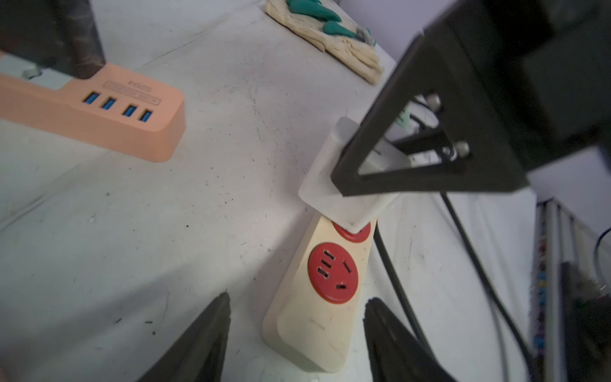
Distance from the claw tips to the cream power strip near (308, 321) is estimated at 0.032 metres.
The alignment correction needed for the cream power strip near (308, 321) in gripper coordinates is 0.005 metres right and 0.029 metres down.
